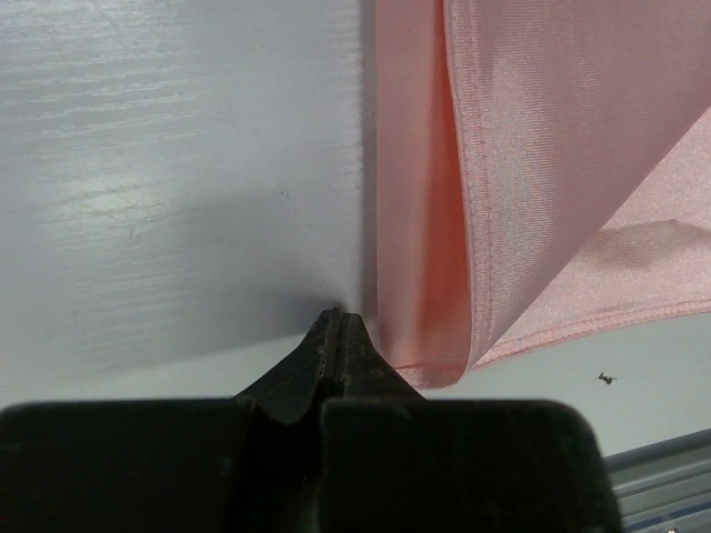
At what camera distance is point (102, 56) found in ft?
0.33

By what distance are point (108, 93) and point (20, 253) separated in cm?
5.2

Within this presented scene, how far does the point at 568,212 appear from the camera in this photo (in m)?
0.15

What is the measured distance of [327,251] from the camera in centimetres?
14.0

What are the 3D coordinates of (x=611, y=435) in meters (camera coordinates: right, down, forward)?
(0.143, 0.092, 0.242)

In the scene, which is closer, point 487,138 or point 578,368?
point 487,138

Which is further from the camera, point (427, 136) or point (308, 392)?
point (427, 136)

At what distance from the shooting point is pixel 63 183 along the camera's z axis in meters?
0.11

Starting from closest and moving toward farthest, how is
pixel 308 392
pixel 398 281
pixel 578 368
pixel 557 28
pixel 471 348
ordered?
pixel 308 392 → pixel 557 28 → pixel 398 281 → pixel 471 348 → pixel 578 368

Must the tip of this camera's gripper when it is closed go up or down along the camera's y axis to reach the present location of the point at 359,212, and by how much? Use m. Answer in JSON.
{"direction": "up", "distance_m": 0.035}

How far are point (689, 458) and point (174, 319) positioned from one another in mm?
326

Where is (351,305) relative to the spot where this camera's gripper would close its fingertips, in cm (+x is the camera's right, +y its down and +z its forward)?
(0.3, -0.5, 0.4)

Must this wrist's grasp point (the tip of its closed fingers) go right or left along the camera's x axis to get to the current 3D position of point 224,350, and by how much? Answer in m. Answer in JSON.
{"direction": "left", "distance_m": 0.041}

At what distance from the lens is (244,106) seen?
112mm

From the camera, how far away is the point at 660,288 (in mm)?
185

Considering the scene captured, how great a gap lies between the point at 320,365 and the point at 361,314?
0.202ft

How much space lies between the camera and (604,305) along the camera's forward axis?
18.1 centimetres

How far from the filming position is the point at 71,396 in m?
0.15

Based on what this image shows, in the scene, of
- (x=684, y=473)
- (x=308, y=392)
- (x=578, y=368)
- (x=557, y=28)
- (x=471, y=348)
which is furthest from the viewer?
(x=684, y=473)

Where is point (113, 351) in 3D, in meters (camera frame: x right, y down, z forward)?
(-0.080, 0.026, 0.141)

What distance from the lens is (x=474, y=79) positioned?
118 millimetres

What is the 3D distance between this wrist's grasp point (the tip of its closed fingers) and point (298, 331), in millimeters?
17

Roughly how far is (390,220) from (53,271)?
99 millimetres

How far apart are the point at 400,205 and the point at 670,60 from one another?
9.1 cm

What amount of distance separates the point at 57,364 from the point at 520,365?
177 mm

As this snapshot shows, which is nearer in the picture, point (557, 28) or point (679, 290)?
point (557, 28)

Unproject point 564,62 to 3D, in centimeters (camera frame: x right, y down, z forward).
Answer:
(5.9, -6.0, 12.2)
